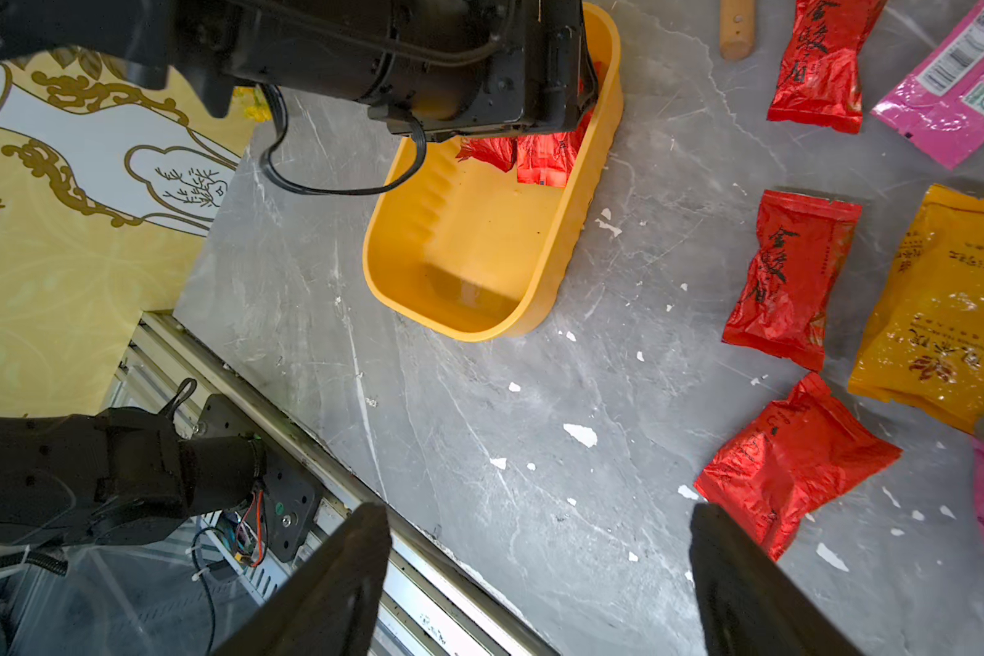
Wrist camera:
Q1. In a top-bottom mirrored copy of this photo, which side shows the red tea bag at pixel <775, 323>, right or left?
A1. Right.

Q2. For the quickest grab of the red tea bag at pixel <775, 323>, should the gripper parked at the left or right edge of the picture be used?
A2. Right.

